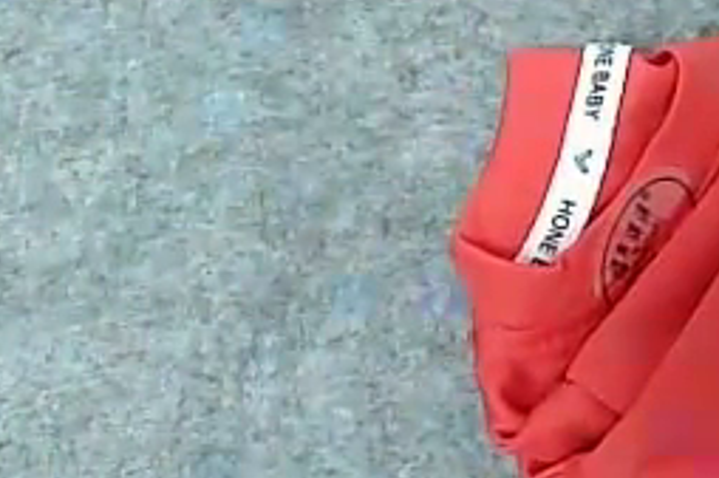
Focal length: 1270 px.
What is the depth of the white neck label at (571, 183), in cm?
29.6
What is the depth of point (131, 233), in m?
0.322
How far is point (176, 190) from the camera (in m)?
0.321
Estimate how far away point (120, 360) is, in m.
0.316
